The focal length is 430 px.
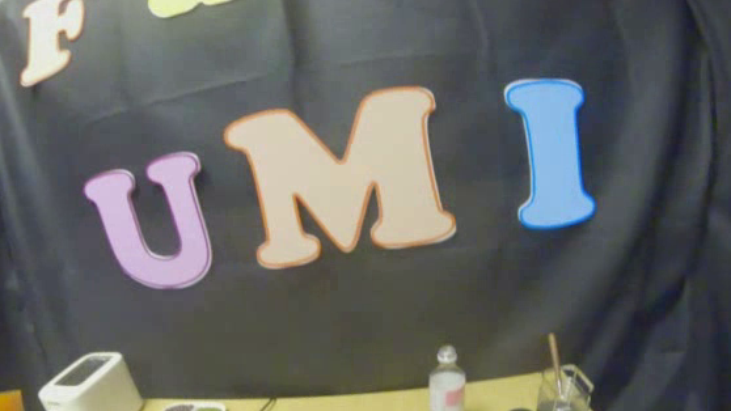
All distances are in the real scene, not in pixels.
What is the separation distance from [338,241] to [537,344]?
470 millimetres

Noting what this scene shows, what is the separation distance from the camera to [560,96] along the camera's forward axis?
701 mm

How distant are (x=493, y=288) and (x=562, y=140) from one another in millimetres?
340

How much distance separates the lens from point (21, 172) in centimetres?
72.2

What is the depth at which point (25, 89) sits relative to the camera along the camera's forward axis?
0.700 metres

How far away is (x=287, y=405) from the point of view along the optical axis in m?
0.770

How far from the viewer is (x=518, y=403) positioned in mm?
697

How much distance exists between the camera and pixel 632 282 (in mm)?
746

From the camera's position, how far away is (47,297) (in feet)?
2.467

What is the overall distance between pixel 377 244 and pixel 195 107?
43.4 centimetres

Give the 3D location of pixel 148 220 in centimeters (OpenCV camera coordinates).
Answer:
(-41.9, 1.9, 74.3)

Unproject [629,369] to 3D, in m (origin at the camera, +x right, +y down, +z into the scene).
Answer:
(0.639, 0.376, 0.769)

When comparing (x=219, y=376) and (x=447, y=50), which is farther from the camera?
(x=219, y=376)

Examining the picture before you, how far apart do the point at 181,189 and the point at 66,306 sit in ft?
1.452

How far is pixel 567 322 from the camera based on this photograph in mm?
758

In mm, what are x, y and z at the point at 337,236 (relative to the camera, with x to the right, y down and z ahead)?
(-49, 61, 733)

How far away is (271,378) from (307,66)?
689 mm

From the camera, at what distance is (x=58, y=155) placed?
0.722 meters

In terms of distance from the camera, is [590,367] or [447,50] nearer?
[447,50]

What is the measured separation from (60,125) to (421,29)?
745mm
